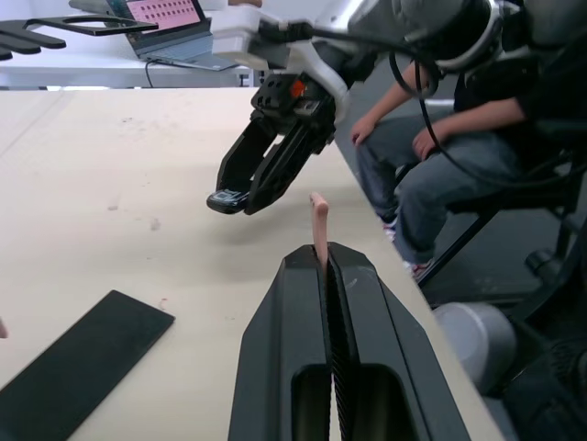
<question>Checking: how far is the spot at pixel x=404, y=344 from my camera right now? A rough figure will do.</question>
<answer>64 mm.</answer>
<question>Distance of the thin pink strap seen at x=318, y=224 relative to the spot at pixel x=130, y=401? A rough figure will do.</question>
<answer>169 mm.</answer>
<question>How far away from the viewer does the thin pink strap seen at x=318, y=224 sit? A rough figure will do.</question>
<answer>90 mm.</answer>
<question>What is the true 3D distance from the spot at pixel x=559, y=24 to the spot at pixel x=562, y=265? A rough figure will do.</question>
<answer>437 mm.</answer>
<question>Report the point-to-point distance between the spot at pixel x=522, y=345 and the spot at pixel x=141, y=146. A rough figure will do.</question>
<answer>467 mm.</answer>
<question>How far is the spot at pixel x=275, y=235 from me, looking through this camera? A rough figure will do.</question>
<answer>297 mm.</answer>
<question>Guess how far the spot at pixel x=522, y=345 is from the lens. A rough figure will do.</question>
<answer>352 mm.</answer>
